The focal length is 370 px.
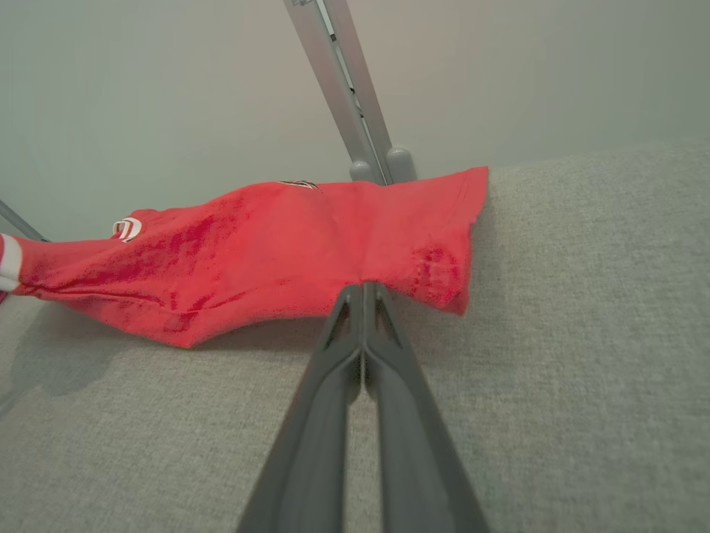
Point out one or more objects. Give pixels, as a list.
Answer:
- red garment (262,237)

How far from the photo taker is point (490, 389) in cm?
13.8

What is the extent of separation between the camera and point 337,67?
51.1cm

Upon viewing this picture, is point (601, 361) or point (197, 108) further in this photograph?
point (197, 108)

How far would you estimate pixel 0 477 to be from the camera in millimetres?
192

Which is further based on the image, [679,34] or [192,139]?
[192,139]

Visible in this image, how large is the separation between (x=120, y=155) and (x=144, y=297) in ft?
2.14

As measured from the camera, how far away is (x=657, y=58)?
1.370ft

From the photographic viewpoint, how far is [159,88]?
1.930 feet

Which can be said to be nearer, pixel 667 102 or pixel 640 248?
pixel 640 248

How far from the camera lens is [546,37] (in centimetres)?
43.2

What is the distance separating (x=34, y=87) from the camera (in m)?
0.64

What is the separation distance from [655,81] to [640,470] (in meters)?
0.52

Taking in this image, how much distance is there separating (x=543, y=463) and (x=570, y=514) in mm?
15

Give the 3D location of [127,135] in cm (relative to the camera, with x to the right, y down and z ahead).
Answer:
(-43.1, -24.7, 67.3)

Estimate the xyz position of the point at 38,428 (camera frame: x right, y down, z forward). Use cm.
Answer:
(-19.0, 9.8, 20.9)

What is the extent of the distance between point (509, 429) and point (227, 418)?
0.12 m

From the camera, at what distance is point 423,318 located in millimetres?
173
